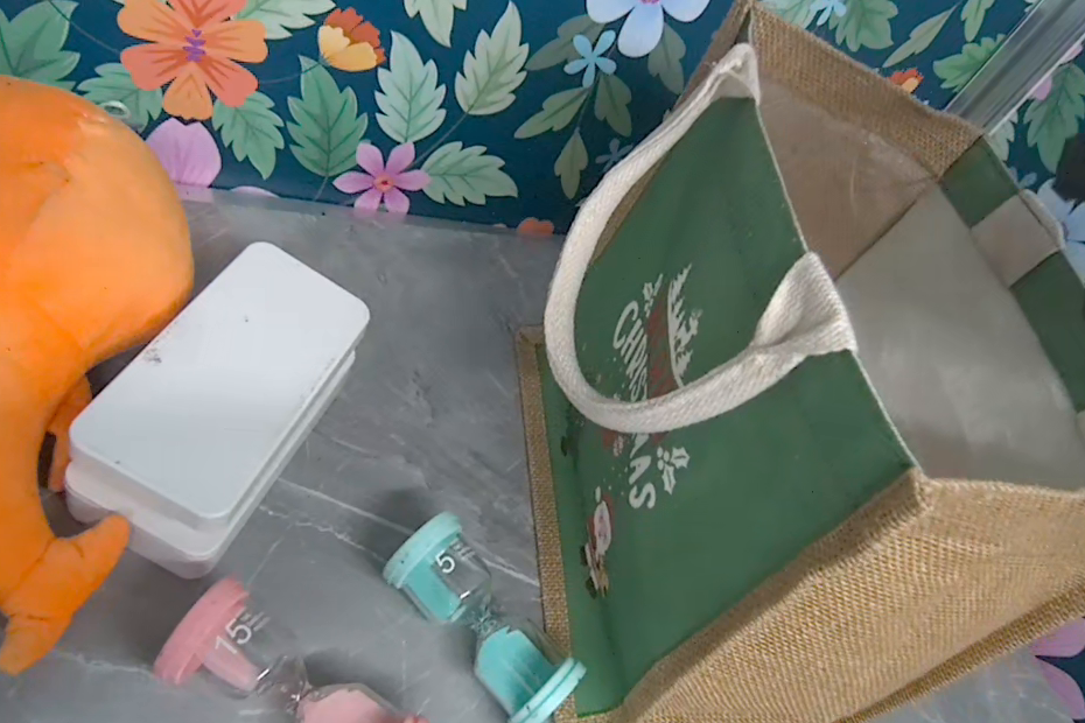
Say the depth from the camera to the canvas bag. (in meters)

0.251

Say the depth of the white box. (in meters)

0.315

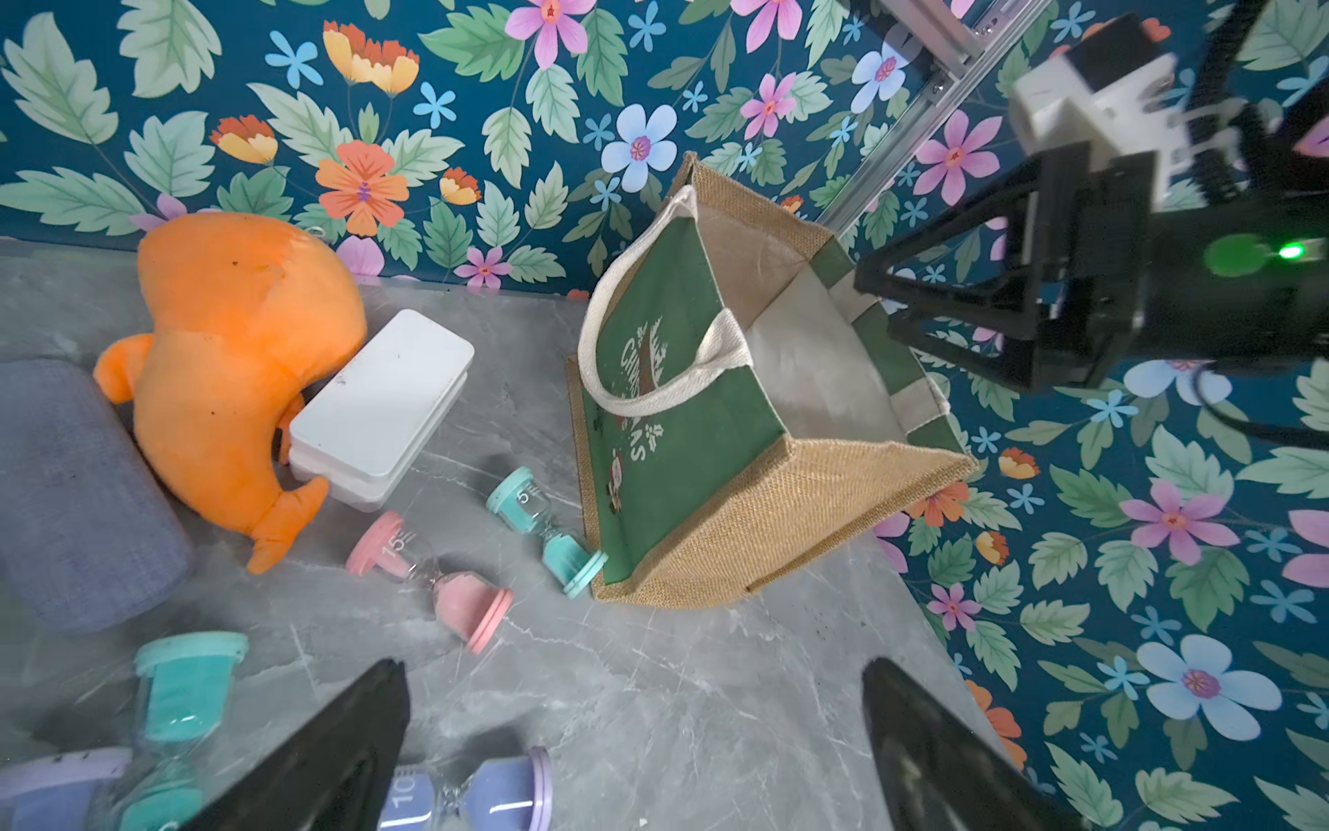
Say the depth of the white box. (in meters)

0.314

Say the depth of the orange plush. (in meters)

0.289

